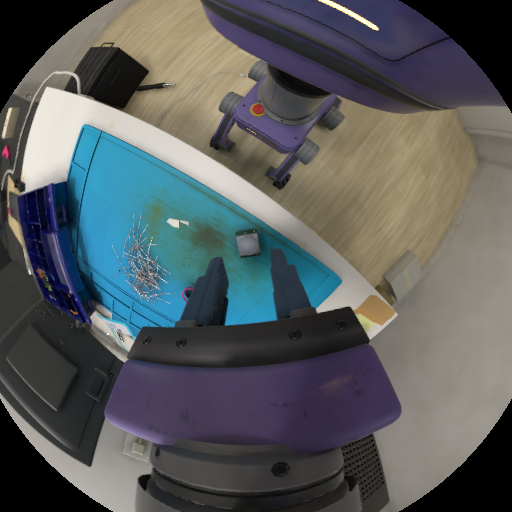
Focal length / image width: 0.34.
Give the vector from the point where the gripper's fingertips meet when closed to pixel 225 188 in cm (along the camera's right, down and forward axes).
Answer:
(-2.6, -8.1, 2.3)

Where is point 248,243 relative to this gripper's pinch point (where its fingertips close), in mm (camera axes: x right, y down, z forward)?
(-1, -22, 27)

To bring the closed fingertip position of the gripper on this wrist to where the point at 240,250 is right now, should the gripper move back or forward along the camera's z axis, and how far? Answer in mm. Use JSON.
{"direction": "forward", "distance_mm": 34}

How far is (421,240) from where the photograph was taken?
3.332 ft

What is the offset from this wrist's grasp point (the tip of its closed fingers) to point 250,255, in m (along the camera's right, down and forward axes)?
(0.000, -0.010, 0.047)

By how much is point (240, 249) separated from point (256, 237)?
21mm

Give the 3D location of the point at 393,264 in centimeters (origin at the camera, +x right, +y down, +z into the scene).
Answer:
(109.2, 6.8, 110.6)

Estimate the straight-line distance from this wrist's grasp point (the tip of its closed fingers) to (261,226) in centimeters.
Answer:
5.8

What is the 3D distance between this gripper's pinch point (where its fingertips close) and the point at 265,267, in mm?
65

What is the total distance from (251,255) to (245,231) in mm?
29

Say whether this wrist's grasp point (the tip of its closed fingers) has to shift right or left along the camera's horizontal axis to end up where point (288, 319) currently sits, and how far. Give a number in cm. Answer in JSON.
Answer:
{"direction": "right", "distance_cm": 1.9}

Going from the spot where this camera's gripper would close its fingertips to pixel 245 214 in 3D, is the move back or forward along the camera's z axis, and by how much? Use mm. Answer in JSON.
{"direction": "forward", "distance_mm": 32}

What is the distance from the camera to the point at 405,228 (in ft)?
3.190

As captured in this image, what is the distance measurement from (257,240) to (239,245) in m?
0.020

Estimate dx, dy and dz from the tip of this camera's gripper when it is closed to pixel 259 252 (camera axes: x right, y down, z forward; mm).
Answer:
(10, -13, 42)

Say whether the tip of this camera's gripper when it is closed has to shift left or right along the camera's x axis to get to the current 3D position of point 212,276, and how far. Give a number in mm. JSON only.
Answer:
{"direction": "left", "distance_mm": 24}

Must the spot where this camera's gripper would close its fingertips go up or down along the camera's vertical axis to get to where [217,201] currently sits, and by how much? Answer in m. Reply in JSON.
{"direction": "up", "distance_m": 0.067}

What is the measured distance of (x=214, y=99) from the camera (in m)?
0.644

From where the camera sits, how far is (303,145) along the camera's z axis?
19.26 inches

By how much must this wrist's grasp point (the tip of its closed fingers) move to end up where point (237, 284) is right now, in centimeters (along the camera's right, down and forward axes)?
(-1.7, 2.7, 7.3)
